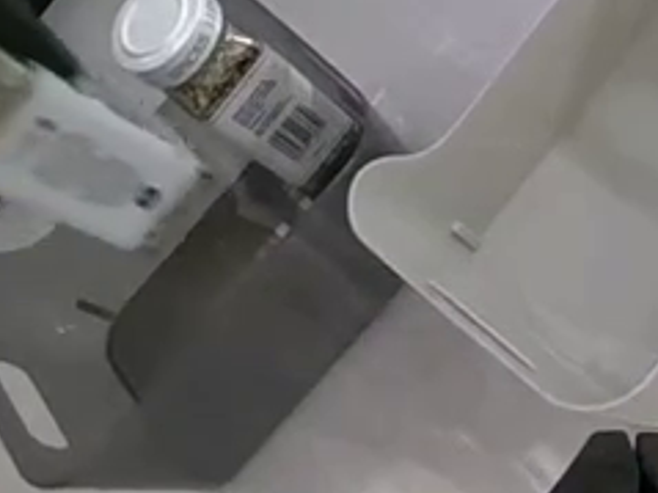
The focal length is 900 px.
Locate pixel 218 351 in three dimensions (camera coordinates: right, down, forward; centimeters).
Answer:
(-4.0, 4.0, 36.0)

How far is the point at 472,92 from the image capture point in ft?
1.403

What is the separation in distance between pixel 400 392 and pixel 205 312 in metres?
0.125

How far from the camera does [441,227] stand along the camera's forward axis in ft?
1.206

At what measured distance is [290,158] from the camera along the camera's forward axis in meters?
0.430

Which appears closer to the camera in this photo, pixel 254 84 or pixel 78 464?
pixel 78 464

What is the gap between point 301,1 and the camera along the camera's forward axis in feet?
1.705

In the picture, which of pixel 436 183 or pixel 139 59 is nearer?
pixel 436 183

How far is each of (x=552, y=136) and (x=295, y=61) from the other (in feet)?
0.371

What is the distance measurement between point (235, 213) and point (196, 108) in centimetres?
9.2

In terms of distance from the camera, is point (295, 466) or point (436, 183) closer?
point (436, 183)

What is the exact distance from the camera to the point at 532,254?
1.219 feet

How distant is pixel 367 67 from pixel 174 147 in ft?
0.509

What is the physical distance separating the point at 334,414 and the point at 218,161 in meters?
0.147

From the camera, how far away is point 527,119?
36.7cm

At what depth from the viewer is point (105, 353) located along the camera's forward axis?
0.499 meters

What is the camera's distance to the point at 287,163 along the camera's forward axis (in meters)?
0.433

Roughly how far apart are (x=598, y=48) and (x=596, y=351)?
0.128 metres

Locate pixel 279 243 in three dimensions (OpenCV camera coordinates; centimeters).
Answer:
(-1.6, 0.0, 34.4)

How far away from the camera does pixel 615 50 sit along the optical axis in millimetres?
373

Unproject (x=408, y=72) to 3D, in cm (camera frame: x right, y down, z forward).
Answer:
(4.1, -8.5, 45.5)
